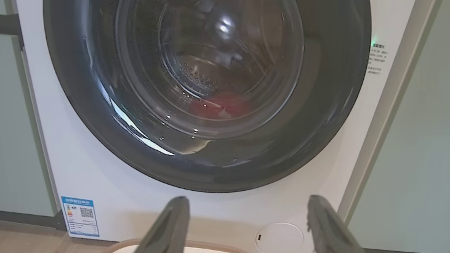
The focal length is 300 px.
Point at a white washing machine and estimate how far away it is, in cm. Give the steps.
Pixel: (208, 58)
Opposite edges: (36, 108), (375, 108)
Span in pixels = 375 - 36 = 339 px
Actual span ≈ 60.4 cm
Distance from the camera = focal length * actual span / span in pixels = 300 * 60.4 / 339 = 53.5 cm
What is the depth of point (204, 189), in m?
0.575
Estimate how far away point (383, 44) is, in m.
0.476
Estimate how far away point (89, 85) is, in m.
0.493
